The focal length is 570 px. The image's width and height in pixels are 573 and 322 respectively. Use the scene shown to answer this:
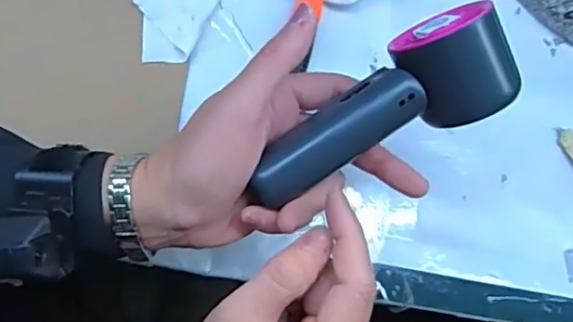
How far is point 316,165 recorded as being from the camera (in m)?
0.313

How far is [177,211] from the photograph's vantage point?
0.296 meters

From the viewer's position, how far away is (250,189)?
311 millimetres

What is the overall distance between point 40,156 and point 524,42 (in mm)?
379

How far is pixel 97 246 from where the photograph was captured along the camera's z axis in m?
0.308

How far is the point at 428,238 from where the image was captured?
1.404ft

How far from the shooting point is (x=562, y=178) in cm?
45.4

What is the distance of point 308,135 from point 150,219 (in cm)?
9.6

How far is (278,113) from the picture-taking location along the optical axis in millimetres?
328

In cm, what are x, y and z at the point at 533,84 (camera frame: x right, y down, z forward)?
(18.9, -6.0, 46.6)

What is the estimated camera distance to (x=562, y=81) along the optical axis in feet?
1.538

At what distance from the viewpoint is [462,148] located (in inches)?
17.48

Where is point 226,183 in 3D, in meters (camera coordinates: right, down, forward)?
(-0.032, 0.012, 0.298)

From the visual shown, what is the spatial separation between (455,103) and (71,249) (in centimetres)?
22.0

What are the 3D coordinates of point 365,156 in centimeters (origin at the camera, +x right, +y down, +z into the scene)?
(4.4, -0.3, 33.7)
